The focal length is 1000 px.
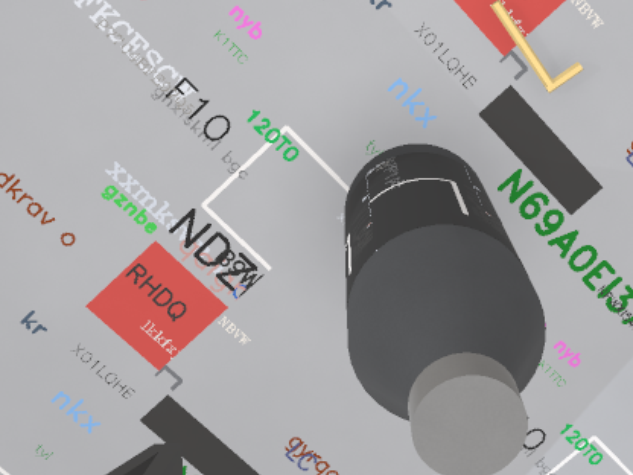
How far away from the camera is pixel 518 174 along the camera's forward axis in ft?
1.38

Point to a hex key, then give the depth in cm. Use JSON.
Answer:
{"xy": [530, 52], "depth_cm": 40.0}

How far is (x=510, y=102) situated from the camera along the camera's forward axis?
0.41 m

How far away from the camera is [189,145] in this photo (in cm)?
42.0

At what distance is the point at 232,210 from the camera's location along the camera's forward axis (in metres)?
0.43

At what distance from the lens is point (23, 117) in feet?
1.37

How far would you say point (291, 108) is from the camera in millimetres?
414

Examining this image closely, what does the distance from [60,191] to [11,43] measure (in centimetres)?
6.2

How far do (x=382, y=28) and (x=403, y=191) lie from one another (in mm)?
82

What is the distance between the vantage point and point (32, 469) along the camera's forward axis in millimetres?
470

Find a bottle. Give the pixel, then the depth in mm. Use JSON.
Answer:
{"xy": [440, 309], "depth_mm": 281}

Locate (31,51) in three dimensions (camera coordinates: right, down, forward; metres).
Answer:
(-0.113, -0.074, 0.408)

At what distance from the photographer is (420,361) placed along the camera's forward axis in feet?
0.90

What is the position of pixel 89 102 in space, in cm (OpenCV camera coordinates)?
(-9.1, -5.5, 41.5)
